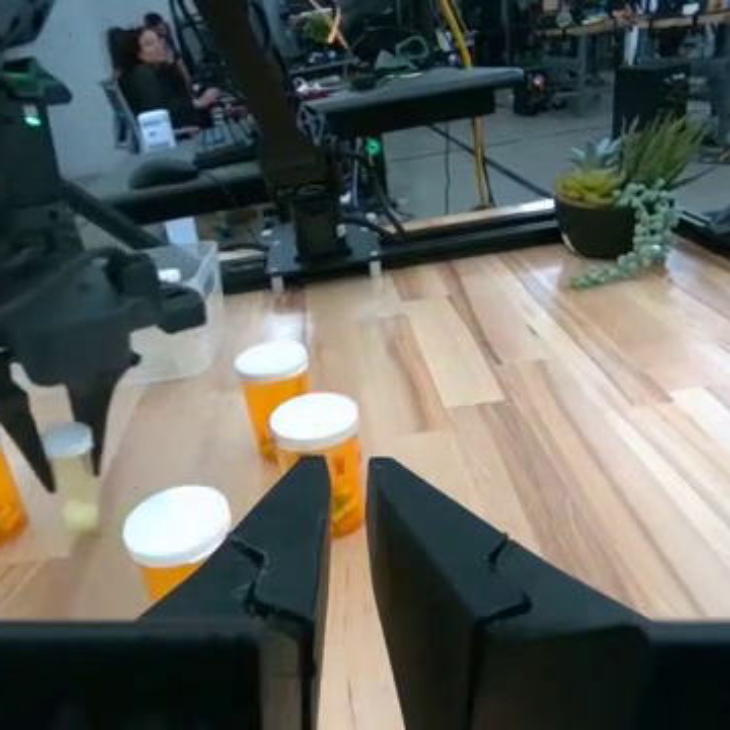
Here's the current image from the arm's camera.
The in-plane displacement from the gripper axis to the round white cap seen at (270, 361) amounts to 2.5 cm left and 8.3 cm down.
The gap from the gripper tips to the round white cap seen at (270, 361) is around 29.9 cm.
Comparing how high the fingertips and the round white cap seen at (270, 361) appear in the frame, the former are lower.
